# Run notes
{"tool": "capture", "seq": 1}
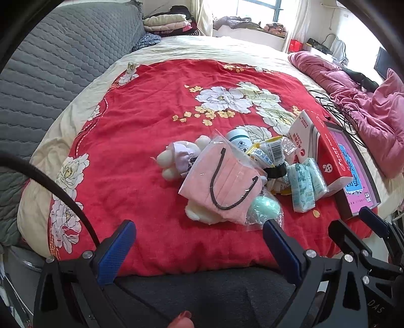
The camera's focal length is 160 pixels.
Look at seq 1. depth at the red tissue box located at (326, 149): 0.219 metres
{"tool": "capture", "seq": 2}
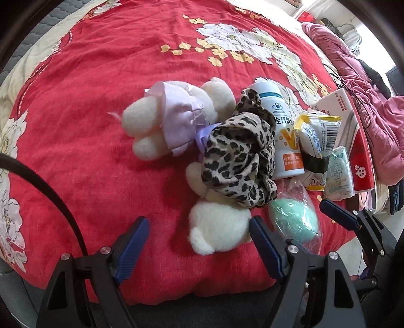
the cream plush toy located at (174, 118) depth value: 0.095 metres
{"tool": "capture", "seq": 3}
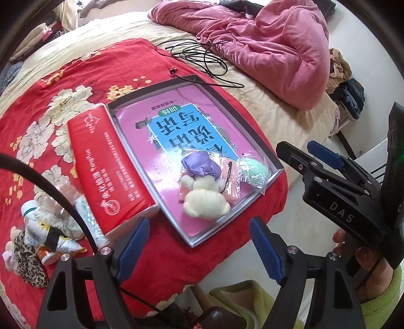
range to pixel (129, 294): 0.163 metres
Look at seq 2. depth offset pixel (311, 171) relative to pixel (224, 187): 0.052 metres
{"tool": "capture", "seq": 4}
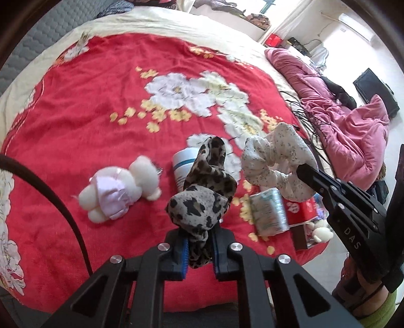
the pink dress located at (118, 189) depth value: 0.150 metres
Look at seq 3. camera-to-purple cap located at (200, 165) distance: 0.218 metres
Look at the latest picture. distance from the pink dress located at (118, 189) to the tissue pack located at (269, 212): 0.224 metres
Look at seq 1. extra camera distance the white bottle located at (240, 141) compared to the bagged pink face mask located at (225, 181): 0.068 metres
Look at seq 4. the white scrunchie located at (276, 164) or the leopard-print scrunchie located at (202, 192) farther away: the white scrunchie
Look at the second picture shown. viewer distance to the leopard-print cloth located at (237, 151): 0.088 metres
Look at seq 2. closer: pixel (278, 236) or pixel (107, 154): pixel (278, 236)
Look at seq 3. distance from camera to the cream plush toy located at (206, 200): 0.196 metres
